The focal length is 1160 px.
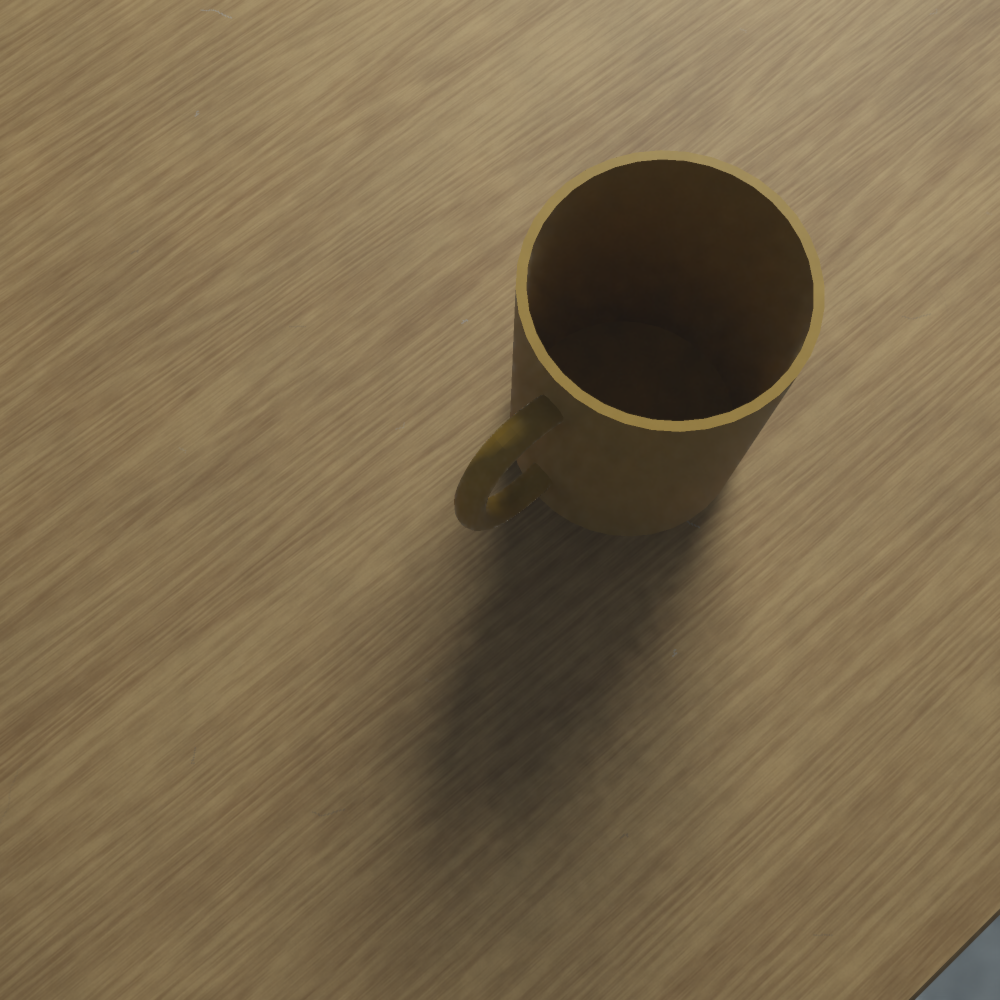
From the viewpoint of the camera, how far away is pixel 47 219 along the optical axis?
0.452 m

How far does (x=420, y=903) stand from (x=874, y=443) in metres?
0.231

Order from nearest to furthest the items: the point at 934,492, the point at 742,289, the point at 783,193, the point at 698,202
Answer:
the point at 698,202, the point at 742,289, the point at 934,492, the point at 783,193

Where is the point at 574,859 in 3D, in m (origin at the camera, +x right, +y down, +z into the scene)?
(0.025, 0.120, 0.387)

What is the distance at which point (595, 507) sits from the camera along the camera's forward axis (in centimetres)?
39.1

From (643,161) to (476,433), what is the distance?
0.429 ft

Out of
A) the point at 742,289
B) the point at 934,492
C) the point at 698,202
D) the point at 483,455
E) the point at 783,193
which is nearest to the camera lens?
the point at 483,455

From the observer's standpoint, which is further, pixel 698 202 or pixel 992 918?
pixel 992 918

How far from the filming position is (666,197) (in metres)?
0.352

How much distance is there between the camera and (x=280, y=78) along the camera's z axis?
0.471m

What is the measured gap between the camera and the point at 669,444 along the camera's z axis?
32.0 cm

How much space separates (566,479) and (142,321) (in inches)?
7.10

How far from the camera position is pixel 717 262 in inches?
14.80

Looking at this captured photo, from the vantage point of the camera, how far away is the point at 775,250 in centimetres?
34.3

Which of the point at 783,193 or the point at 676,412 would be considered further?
the point at 783,193

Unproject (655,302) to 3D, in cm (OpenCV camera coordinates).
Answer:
(5.6, -7.2, 41.9)

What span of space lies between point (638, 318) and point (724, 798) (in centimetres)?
17.6

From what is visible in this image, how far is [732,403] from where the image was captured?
428mm

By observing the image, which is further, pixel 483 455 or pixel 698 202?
pixel 698 202

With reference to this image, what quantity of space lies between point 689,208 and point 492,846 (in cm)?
21.7

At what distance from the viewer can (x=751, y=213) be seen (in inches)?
13.42

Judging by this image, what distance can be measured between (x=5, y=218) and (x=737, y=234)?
0.285 meters

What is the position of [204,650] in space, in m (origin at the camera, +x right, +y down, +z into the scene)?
(-0.104, 0.053, 0.406)
